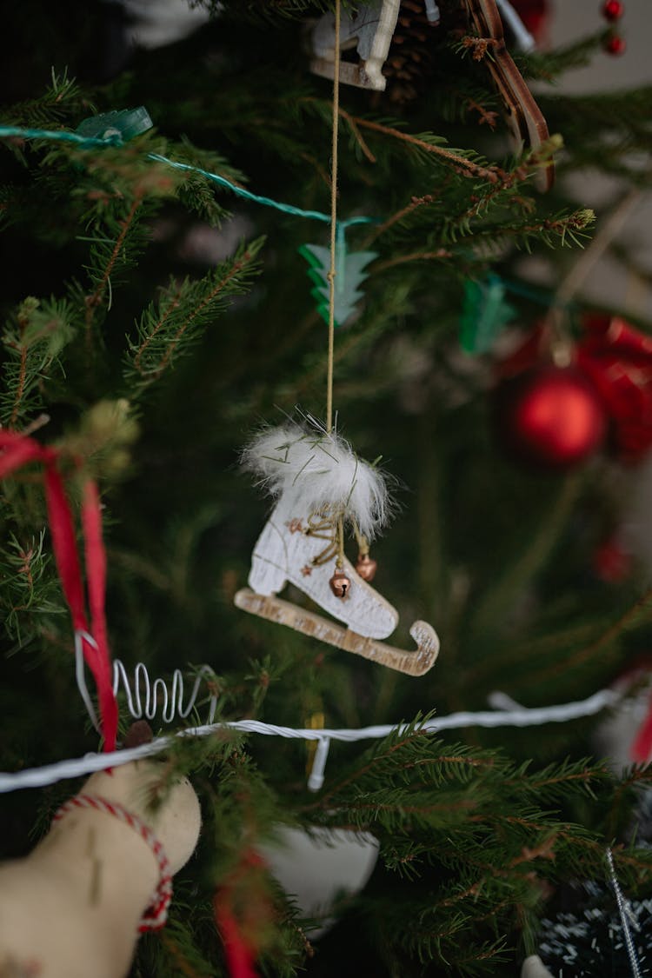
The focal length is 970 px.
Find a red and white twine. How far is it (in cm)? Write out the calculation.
Location: (149, 837)
Edges: (93, 795), (166, 920)
Size in pixels = √((166 − 93)² + (920 − 795)²) = 145 px
Physical size ≈ 4.7 cm
Distance = focal length × physical size ÷ size in pixels = 970 × 4.7 ÷ 145 = 31.4 cm
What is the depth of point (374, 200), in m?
0.47
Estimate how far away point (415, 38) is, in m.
0.38
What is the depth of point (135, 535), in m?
0.50
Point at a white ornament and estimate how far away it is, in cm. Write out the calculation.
Location: (318, 546)
Edges: (279, 429), (376, 661)
Size in pixels = √((376 − 279)² + (661 − 429)²) = 251 px
Physical size ≈ 9.5 cm
Distance = focal length × physical size ÷ size in pixels = 970 × 9.5 ÷ 251 = 36.7 cm
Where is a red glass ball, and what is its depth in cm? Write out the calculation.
Location: (550, 416)
Edges: (495, 396), (604, 437)
Size in pixels = √((604 − 495)² + (437 − 396)²) = 116 px
Physical size ≈ 6.4 cm
Distance = focal length × physical size ÷ size in pixels = 970 × 6.4 ÷ 116 = 53.5 cm
